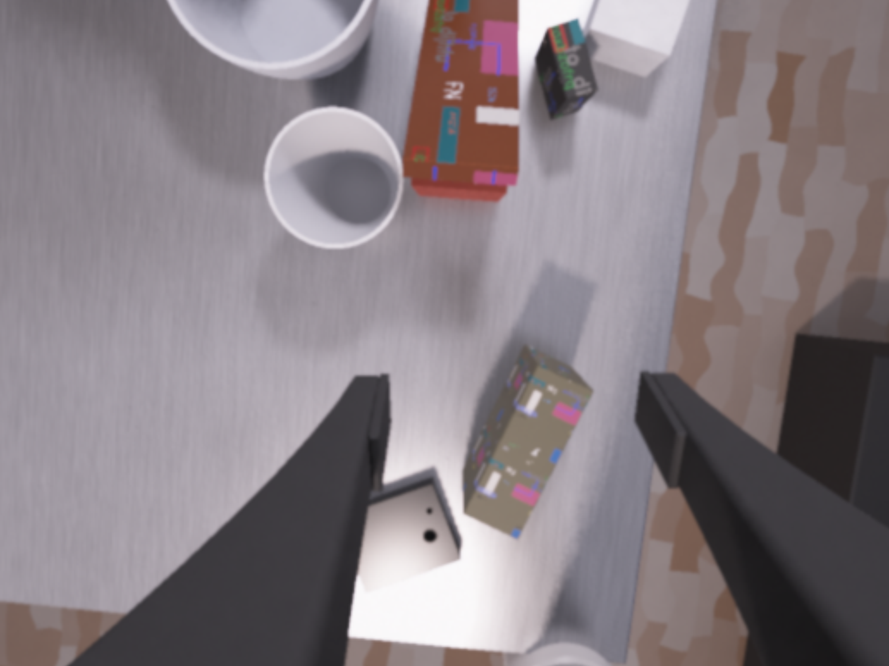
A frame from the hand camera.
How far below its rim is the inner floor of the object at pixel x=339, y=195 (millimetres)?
93
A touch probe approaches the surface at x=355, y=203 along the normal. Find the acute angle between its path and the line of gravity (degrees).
0
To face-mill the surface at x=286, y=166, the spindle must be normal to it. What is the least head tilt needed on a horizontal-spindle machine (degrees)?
8
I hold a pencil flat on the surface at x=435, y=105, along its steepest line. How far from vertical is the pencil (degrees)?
48
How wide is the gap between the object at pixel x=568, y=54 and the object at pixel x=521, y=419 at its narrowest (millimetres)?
167
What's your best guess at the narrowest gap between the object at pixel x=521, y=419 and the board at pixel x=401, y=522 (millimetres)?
22
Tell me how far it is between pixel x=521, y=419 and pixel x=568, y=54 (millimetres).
231
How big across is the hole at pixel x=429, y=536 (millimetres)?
11
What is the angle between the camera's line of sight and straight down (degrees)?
8
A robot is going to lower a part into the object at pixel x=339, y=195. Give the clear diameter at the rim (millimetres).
78
